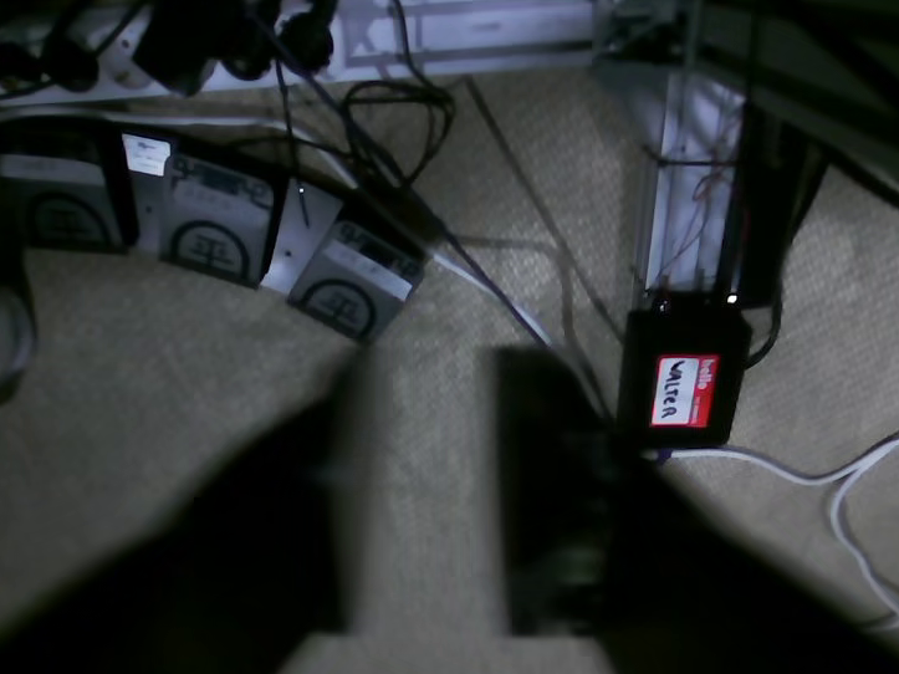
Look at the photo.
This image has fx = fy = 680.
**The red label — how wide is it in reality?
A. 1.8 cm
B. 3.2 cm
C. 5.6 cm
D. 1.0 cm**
C

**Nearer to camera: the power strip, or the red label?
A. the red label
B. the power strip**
B

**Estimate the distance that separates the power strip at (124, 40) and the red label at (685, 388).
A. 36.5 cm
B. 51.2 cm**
B

